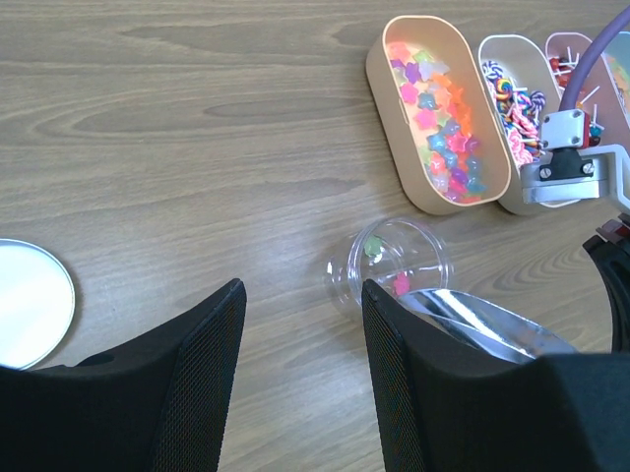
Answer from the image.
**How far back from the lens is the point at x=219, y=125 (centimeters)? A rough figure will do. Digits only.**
32

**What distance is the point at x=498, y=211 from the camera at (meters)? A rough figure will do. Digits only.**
0.41

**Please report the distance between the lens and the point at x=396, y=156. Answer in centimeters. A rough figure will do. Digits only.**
36

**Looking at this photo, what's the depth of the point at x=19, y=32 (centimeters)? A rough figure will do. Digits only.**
28

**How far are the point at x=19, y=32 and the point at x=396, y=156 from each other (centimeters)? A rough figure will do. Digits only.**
31

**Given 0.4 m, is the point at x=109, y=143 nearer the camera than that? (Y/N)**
Y

